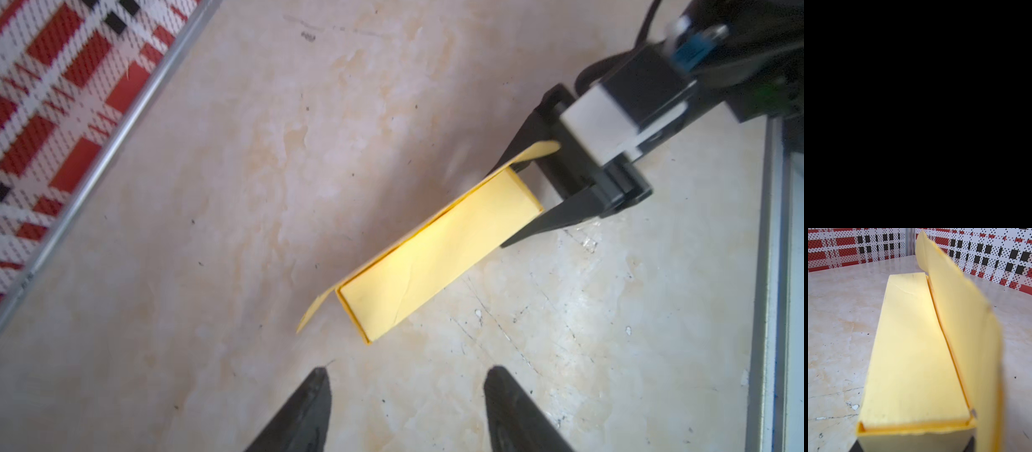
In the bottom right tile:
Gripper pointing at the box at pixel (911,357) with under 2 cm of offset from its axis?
no
